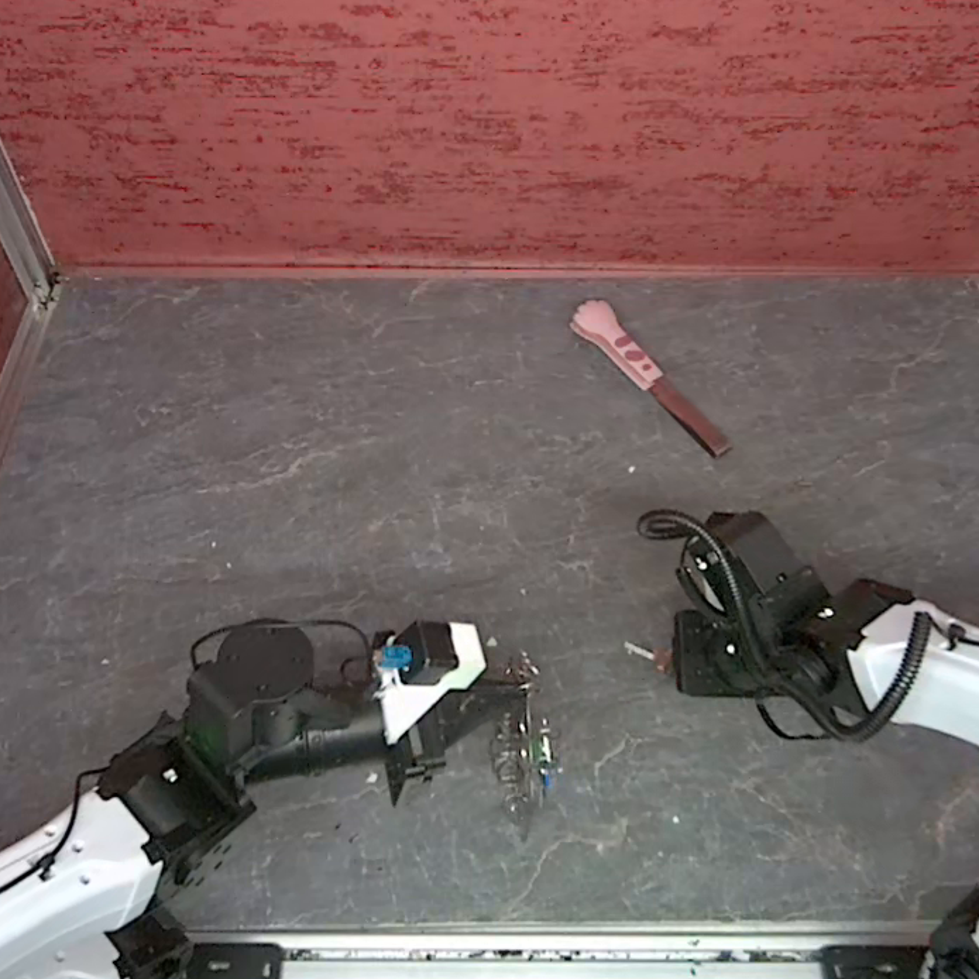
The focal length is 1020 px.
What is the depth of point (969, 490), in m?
1.05
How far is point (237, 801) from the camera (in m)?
0.62
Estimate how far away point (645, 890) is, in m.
0.80
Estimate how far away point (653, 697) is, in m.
0.91
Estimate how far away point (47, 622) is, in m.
0.94
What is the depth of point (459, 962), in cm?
78.0
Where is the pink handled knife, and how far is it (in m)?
(594, 320), 1.155 m
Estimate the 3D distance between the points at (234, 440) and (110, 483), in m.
0.13
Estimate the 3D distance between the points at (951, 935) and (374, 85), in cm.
88.1
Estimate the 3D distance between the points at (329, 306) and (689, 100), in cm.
47.1
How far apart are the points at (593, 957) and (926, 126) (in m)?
0.88
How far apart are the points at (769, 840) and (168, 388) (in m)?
0.75
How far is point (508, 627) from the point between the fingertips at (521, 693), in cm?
22.4
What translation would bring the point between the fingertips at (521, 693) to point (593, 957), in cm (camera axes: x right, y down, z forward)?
5.8, 22.3, 6.4
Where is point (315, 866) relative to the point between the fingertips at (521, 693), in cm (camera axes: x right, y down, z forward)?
-16.1, 16.8, 9.4
